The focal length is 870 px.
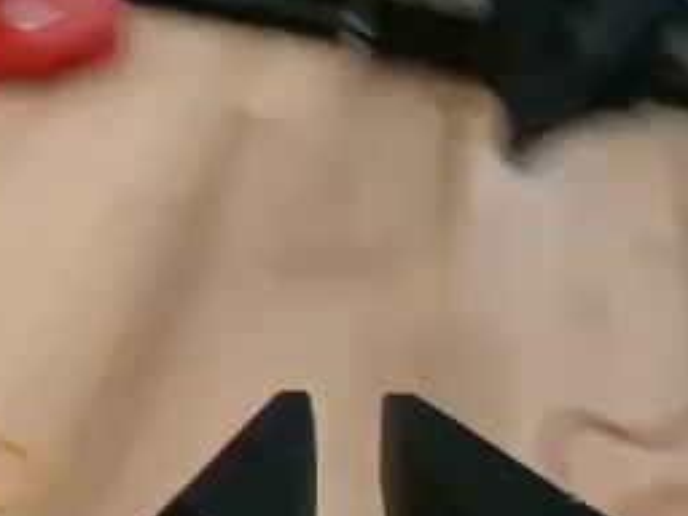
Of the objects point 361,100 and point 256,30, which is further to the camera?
point 256,30

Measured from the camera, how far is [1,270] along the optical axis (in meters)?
0.419

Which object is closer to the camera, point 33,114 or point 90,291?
point 90,291

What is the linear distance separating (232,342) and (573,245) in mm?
210

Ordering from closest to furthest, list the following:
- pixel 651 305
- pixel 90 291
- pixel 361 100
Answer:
pixel 90 291, pixel 651 305, pixel 361 100

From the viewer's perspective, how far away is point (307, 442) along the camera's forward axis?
91 mm

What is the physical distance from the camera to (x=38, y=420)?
1.162 feet

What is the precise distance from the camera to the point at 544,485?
7.8 centimetres

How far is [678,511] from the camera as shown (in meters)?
0.369

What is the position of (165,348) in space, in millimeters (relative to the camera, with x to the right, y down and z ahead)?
(-83, 42, 396)

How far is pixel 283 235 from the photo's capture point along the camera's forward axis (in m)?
0.471

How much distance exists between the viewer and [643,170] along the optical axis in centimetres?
57.3

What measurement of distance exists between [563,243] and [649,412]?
123 millimetres

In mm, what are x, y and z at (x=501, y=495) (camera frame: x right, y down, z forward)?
(14, 21, 77)

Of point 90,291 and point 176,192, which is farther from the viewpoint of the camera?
point 176,192

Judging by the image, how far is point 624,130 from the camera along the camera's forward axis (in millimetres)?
610

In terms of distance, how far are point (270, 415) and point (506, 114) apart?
24.5 cm

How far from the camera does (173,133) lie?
0.533 meters

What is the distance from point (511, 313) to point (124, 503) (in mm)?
218

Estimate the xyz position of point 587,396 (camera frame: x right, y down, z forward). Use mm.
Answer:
(112, 65, 413)

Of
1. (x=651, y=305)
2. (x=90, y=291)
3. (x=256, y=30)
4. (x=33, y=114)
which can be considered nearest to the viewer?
(x=90, y=291)

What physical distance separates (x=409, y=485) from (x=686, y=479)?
1.098ft

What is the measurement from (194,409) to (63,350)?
69 millimetres
